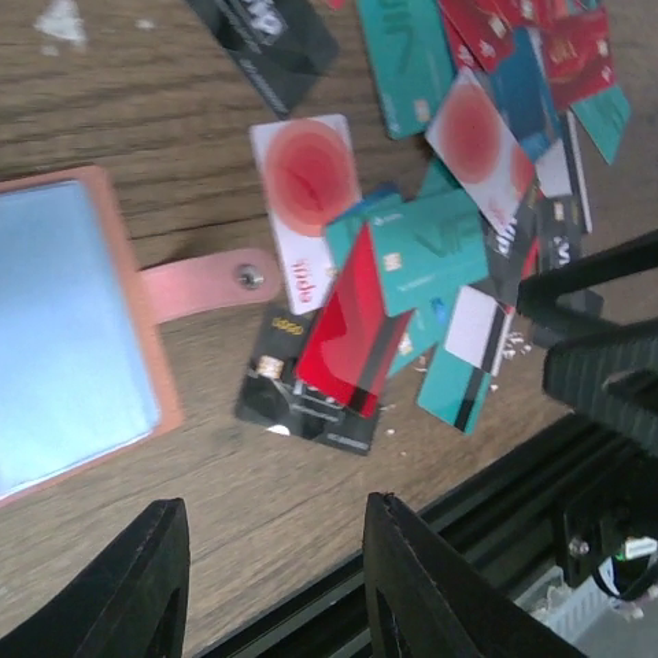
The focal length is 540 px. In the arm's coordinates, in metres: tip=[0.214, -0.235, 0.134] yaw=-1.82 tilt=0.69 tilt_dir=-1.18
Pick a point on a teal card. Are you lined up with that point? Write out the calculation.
Teal card: at (410, 58)
Going straight down, the gripper lands at: (99, 419)
Offset right in the image: about 0.163 m
Offset up in the image: about 0.168 m
Image right, in the arm's axes = (cos(yaw), sin(yaw)) = (cos(-1.82), sin(-1.82)) = (-0.247, -0.969)
Image up, in the arm's axes = (-sin(yaw), cos(yaw)) = (0.969, -0.247)
Move = offset right * image right + offset up * image up = 0.163 * (-0.247, -0.969) + 0.168 * (0.969, -0.247) = (0.123, -0.199) m
Goal = tip + move = (0.214, -0.235) + (0.123, -0.199) = (0.337, -0.434) m
Length of the move = sqrt(0.123^2 + (-0.199)^2) = 0.234 m
Lined up (within 0.02 m)? 0.234 >= 0.02, so no
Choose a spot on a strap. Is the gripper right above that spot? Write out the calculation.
Strap: at (236, 277)
Going straight down, the gripper lands at: (99, 419)
Offset right in the image: about 0.055 m
Offset up in the image: about 0.052 m
Image right, in the arm's axes = (cos(yaw), sin(yaw)) = (cos(-1.82), sin(-1.82)) = (-0.247, -0.969)
Image up, in the arm's axes = (-sin(yaw), cos(yaw)) = (0.969, -0.247)
Move = offset right * image right + offset up * image up = 0.055 * (-0.247, -0.969) + 0.052 * (0.969, -0.247) = (0.037, -0.066) m
Goal = tip + move = (0.214, -0.235) + (0.037, -0.066) = (0.251, -0.301) m
Length of the move = sqrt(0.037^2 + (-0.066)^2) = 0.076 m
Lined up (within 0.02 m)? 0.076 >= 0.02, so no
